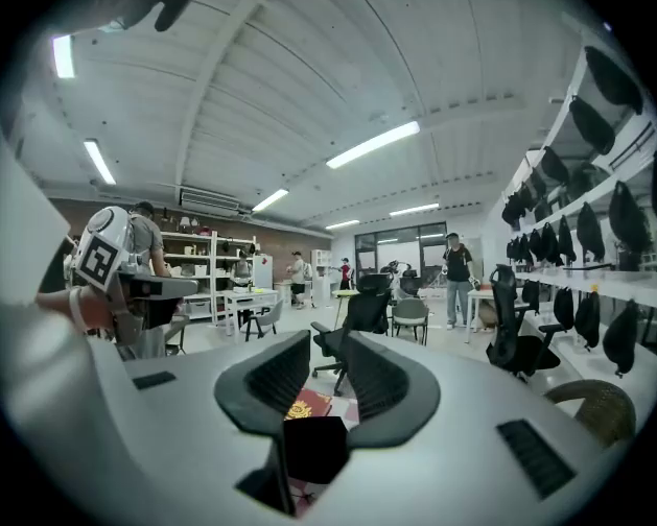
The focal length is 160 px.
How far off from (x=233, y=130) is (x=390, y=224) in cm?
470.7

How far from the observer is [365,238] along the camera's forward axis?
5240 mm

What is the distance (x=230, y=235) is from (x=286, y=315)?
265.1cm

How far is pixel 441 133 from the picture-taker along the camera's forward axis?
1.441m

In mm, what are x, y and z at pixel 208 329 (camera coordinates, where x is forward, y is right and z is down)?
(2527, -2341, 1322)

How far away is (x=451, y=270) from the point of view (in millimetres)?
2280

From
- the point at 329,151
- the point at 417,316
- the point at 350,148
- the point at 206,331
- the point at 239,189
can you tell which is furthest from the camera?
the point at 239,189

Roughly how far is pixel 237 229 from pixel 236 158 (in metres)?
2.414

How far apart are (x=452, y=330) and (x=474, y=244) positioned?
106.93 inches

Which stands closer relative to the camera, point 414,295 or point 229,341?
point 229,341

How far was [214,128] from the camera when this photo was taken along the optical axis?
133.3cm

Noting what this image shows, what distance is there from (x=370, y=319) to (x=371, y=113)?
220.1 centimetres

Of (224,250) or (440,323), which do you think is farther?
(224,250)

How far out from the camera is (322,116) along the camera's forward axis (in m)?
1.407

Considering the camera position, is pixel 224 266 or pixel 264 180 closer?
pixel 264 180

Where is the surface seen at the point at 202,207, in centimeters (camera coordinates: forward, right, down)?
(299.8, -299.7, -129.3)

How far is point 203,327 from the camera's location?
2.574 m

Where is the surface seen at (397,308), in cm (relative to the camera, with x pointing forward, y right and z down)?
(187.6, 87.6, 58.5)

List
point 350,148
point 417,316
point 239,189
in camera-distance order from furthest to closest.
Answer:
point 239,189
point 417,316
point 350,148

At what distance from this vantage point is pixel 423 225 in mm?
4366

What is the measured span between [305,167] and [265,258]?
2.599m

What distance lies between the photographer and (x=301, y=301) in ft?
15.419

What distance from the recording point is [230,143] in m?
1.658
